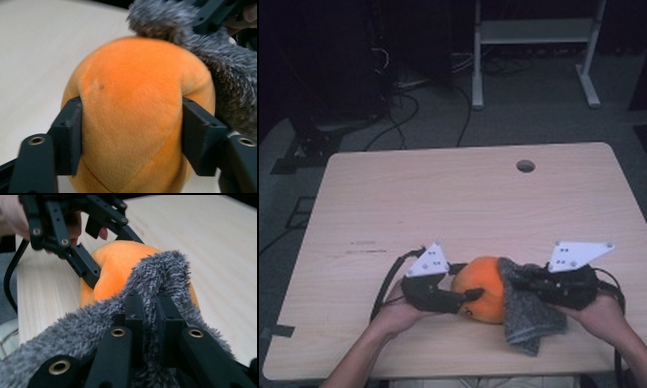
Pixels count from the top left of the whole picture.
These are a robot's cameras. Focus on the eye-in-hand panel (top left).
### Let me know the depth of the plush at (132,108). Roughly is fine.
8 cm

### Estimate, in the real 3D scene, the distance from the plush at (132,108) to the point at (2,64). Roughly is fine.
29 cm

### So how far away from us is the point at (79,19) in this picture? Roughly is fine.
42 cm

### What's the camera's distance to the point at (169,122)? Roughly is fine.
8 cm

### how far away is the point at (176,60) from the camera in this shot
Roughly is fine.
11 cm

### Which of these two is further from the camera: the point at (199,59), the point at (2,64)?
the point at (2,64)

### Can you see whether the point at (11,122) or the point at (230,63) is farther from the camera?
the point at (11,122)

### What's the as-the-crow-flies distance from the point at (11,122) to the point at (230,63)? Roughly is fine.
23 cm

